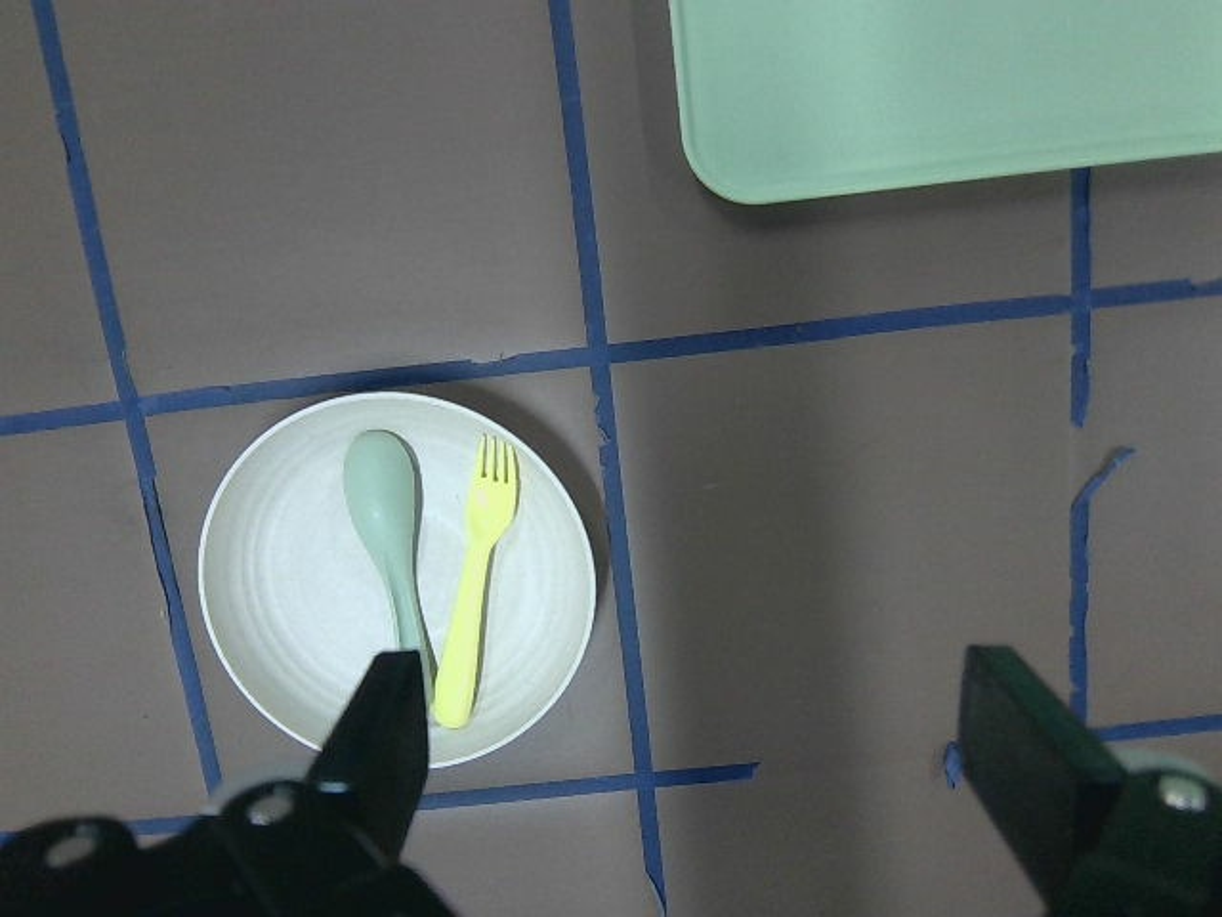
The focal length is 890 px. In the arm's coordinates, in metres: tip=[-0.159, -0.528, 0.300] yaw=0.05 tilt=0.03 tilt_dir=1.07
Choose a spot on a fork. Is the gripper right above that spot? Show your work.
Fork: pixel (493, 486)
Going straight down, the gripper lands at: (654, 426)
Gap right in the picture ~ -0.081 m
Gap up in the picture ~ -0.027 m
Picture right, in the arm's axes = (cos(yaw), sin(yaw)) = (cos(0.05), sin(0.05)) = (0.999, 0.050)
Picture up, in the arm's axes = (-sin(yaw), cos(yaw)) = (-0.050, 0.999)
Move = gap right * picture right + gap up * picture up = -0.081 * (0.999, 0.050) + (-0.027) * (-0.050, 0.999) = (-0.080, -0.031) m
New position = tip + move = (-0.159, -0.528) + (-0.080, -0.031) = (-0.239, -0.559) m
Distance to move = sqrt((-0.080)**2 + (-0.031)**2) = 0.086 m
Lined up (within 0.02 m)? 0.086 >= 0.02, so no
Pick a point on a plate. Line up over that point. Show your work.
Plate: pixel (294, 600)
Going straight down, the gripper lands at: (654, 426)
Gap right in the picture ~ -0.190 m
Gap up in the picture ~ -0.089 m
Picture right, in the arm's axes = (cos(yaw), sin(yaw)) = (cos(0.05), sin(0.05)) = (0.999, 0.050)
Picture up, in the arm's axes = (-sin(yaw), cos(yaw)) = (-0.050, 0.999)
Move = gap right * picture right + gap up * picture up = -0.190 * (0.999, 0.050) + (-0.089) * (-0.050, 0.999) = (-0.185, -0.098) m
New position = tip + move = (-0.159, -0.528) + (-0.185, -0.098) = (-0.344, -0.626) m
Distance to move = sqrt((-0.185)**2 + (-0.098)**2) = 0.209 m
Lined up before moving (within 0.02 m)? 0.209 >= 0.02, so no
